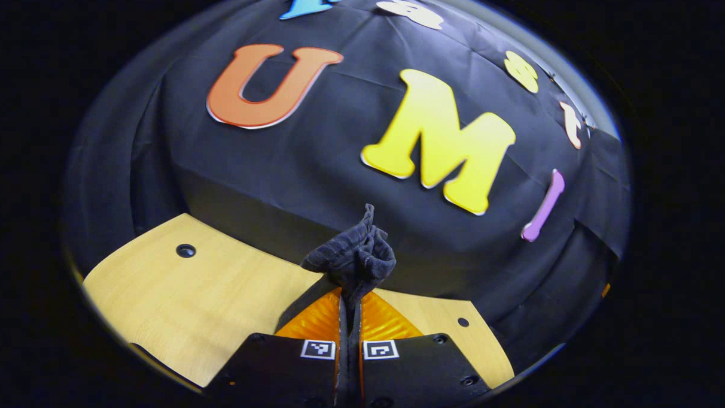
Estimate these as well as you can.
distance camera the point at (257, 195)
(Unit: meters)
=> It's 0.365 m away.
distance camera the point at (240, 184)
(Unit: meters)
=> It's 0.356 m away.
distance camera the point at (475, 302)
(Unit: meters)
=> It's 0.556 m away.
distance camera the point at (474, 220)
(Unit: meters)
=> It's 0.424 m away.
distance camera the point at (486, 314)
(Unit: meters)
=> It's 0.576 m away.
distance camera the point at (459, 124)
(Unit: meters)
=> It's 0.357 m away.
